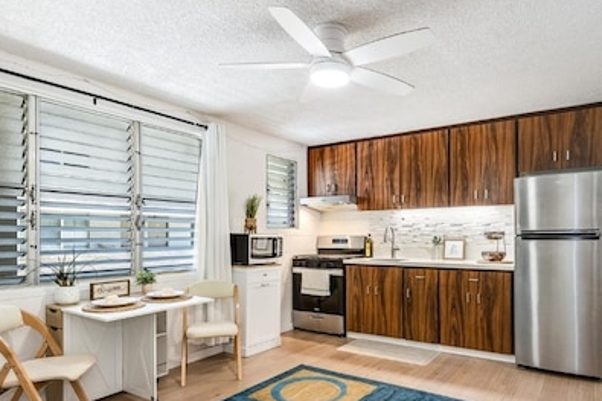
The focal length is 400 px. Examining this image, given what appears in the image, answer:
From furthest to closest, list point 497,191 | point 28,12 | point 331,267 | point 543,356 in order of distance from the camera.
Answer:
point 331,267 > point 497,191 > point 543,356 > point 28,12

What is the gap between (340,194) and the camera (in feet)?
17.5

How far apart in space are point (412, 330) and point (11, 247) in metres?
3.65

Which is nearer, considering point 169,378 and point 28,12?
point 28,12

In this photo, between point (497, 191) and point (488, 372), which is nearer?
point (488, 372)

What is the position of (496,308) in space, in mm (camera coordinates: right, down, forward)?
(1945, 1079, 3712)

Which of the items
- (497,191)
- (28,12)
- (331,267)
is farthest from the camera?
(331,267)

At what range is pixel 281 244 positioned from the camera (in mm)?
4730

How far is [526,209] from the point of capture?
3.54 meters

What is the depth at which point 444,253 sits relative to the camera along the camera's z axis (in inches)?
181

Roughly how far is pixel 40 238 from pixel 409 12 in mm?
2972

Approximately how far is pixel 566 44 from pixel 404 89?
1.08 m

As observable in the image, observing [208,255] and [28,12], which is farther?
[208,255]

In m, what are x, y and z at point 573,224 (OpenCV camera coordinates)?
(2.41, 0.22, 3.28)

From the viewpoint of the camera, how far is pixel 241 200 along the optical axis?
4.69 m

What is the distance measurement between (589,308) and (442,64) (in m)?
2.43

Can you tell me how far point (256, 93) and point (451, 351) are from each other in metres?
3.22

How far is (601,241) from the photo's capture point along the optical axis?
316 cm

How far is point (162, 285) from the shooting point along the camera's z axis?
379 centimetres

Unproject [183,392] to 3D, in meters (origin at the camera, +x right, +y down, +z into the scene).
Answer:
(-0.91, 1.53, 3.18)

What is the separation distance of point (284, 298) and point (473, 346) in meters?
2.37

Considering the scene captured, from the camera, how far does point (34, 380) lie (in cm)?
244

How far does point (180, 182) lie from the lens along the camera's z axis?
416 cm
